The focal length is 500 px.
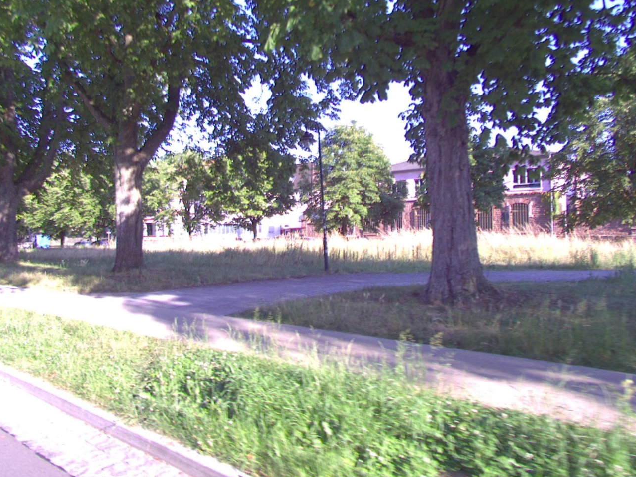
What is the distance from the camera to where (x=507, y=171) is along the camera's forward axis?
9789mm

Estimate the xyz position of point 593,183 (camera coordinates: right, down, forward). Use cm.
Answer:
(1409, -275, 2639)

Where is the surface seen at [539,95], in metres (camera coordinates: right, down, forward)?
(2.99, -1.88, 6.90)

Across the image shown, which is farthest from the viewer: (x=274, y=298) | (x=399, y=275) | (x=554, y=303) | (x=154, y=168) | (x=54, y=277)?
(x=154, y=168)

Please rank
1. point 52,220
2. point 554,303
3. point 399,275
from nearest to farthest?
point 554,303 < point 399,275 < point 52,220

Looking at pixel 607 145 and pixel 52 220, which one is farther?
pixel 52 220

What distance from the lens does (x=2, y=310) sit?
897 cm

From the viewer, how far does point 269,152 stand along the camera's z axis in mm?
15171

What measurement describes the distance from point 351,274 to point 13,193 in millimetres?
16386

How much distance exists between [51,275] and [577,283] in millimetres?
14205

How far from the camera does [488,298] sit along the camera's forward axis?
7644mm

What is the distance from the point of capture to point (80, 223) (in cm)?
5977

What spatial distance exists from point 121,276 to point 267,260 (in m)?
5.91

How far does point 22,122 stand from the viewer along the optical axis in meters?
23.6

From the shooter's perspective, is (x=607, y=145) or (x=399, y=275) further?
(x=607, y=145)

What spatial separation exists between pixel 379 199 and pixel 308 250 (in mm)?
16640

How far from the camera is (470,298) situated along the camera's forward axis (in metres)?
7.73

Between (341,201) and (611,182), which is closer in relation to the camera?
(611,182)

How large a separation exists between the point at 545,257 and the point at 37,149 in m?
24.6

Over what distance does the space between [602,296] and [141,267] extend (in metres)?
11.4

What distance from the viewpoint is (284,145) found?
1653 cm

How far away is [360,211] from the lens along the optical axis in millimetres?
36850

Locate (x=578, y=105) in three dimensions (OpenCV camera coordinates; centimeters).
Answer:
(503, -251, 994)
